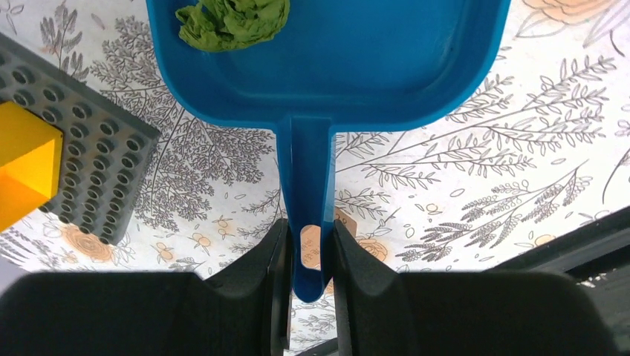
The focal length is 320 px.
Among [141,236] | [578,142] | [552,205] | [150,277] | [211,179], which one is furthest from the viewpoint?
[141,236]

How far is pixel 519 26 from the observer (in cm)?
12.2

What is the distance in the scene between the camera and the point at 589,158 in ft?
0.483

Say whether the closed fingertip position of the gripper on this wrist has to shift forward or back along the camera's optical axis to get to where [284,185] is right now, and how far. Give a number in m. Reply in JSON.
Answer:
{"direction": "back", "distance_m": 0.029}

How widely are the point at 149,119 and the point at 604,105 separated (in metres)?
0.223

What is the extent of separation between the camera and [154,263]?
0.278m

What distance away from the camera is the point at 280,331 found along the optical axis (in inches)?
4.50

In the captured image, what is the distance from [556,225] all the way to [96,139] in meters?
0.267

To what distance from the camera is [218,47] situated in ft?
0.396

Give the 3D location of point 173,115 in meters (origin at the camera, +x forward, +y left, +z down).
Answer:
(0.179, 0.080, -0.037)

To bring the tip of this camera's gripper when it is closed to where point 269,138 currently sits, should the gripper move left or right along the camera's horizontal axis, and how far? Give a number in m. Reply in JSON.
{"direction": "left", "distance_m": 0.024}

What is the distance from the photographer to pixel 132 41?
0.157 metres

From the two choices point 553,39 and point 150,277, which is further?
point 553,39

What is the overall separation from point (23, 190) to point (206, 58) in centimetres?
18.3

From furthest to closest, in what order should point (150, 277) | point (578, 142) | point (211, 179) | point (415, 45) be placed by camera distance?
point (211, 179)
point (578, 142)
point (415, 45)
point (150, 277)

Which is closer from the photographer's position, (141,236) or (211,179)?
(211,179)

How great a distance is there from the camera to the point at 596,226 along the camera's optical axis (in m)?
0.170

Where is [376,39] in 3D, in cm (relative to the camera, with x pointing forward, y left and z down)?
(12.0, -2.3, -5.4)

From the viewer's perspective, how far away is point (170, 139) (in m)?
0.190

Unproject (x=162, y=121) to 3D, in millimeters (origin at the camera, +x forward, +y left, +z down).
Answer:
(183, 89, -35)

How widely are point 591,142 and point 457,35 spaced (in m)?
0.087

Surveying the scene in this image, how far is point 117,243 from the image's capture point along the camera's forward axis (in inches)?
10.07

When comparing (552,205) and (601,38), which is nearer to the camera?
(601,38)

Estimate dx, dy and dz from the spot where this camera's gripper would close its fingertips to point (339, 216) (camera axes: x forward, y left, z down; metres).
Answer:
(0.043, -0.016, 0.002)

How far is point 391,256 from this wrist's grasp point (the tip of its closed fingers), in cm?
8.9

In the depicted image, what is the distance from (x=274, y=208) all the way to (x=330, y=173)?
0.312 feet

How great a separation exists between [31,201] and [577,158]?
1.056 ft
